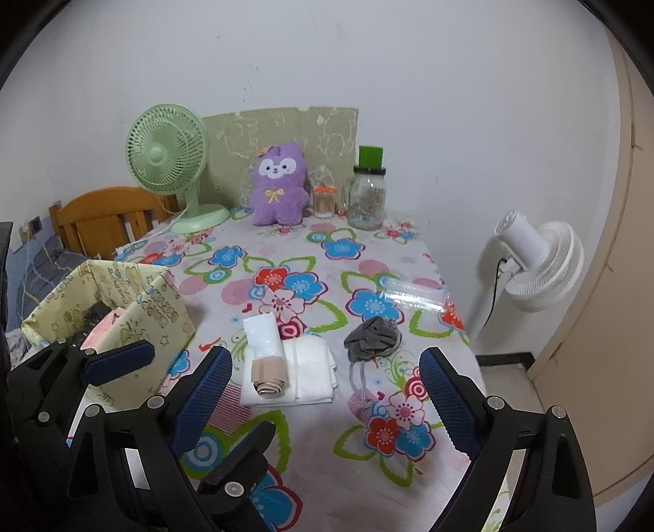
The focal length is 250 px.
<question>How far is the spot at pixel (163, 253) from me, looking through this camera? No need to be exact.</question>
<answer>Roughly 46 centimetres.</answer>
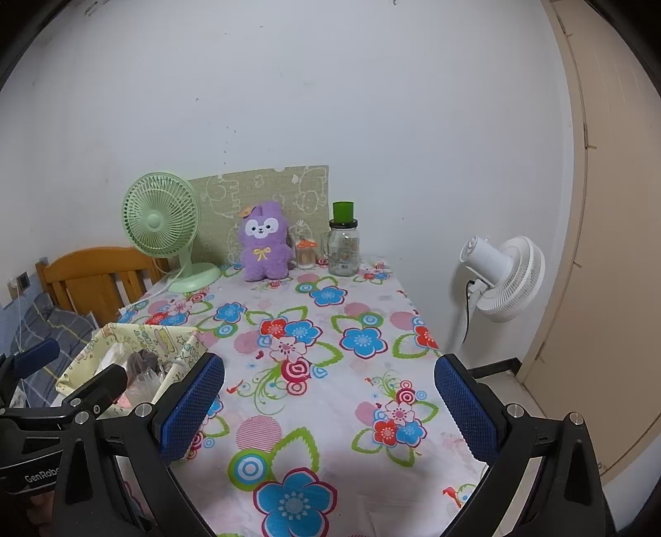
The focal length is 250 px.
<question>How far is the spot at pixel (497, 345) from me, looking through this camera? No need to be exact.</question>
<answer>Roughly 104 centimetres.</answer>
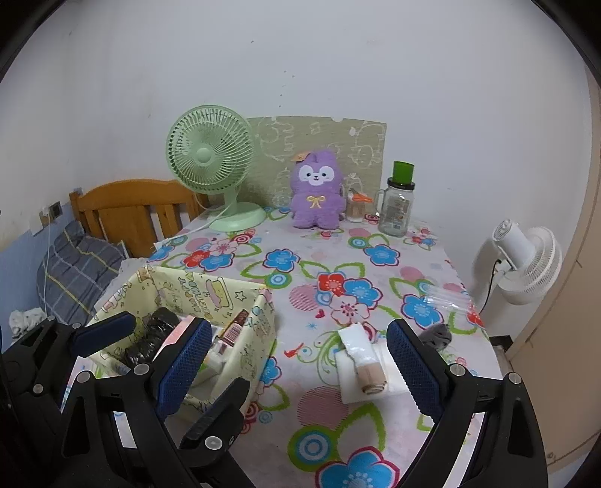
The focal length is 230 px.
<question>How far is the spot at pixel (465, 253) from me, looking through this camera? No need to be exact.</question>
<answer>Roughly 69 centimetres.</answer>
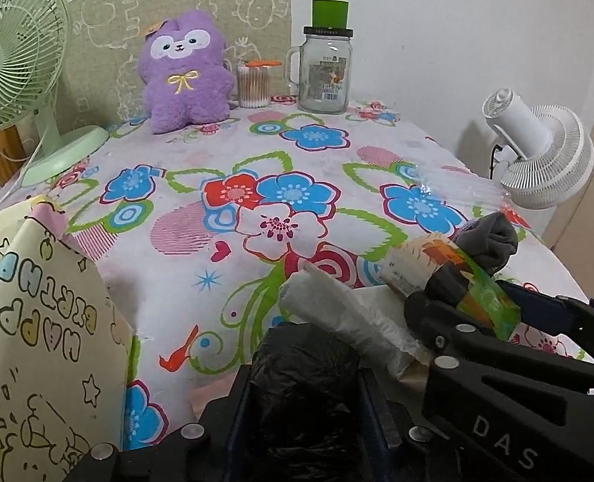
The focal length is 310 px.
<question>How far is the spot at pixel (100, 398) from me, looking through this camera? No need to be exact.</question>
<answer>Roughly 10 centimetres.</answer>
